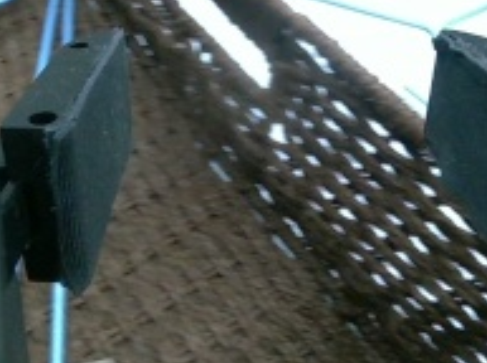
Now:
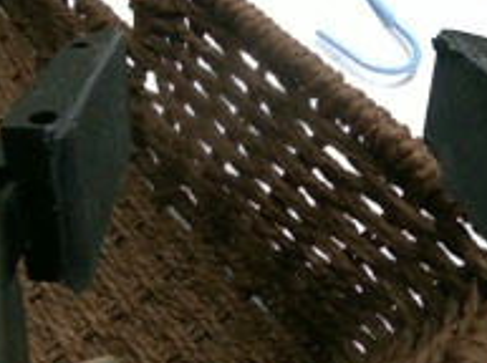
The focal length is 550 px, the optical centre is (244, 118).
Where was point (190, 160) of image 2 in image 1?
[308, 202]
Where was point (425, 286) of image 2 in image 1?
out of view
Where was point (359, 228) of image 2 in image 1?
[466, 275]
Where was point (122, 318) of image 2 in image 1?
[240, 333]
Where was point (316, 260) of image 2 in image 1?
[421, 298]
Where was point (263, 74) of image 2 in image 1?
[391, 142]
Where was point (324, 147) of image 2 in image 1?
[439, 206]
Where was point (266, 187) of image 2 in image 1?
[379, 232]
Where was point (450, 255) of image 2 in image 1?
out of view
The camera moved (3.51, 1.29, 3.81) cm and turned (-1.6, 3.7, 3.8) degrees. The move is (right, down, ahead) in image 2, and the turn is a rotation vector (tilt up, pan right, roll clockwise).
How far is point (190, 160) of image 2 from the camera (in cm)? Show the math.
Same point in image 1: (308, 202)
Lens distortion: small
Corrected for the turn = (308, 202) rotated by (1.6, -3.7, -3.8) degrees = (277, 183)
Shift in x = 277 − 190 = 87 px
Pixels from centre = 277 − 244 = 33 px
Depth = (focal length × move right − pixels from centre × move ahead) ÷ shift = (550 × 3.51 − 33 × 3.81) ÷ 87 = (1930.5 − 125.73) ÷ 87 = 1804.77 ÷ 87 = 20.7 cm
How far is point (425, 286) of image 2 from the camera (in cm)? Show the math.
Same point in image 1: out of view, so can't triangulate
Depth by eye ≈ 14.6 cm
